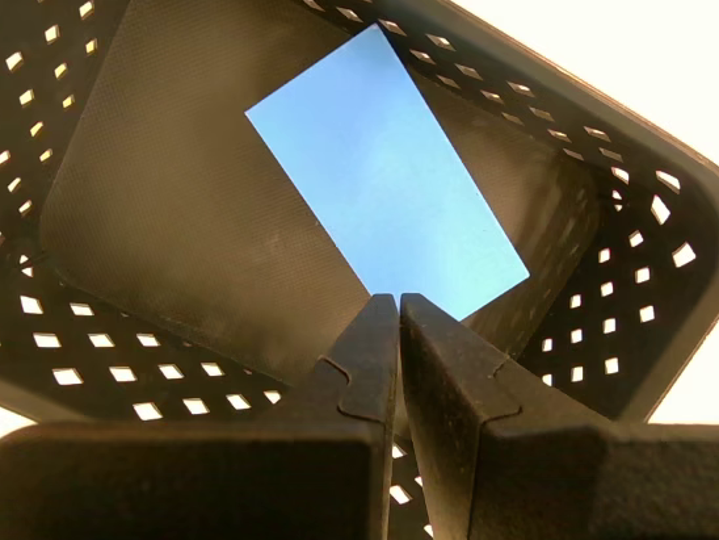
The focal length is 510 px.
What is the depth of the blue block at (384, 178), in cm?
16.1
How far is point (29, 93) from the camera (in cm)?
16.0
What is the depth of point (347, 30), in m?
0.190
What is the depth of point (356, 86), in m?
0.150
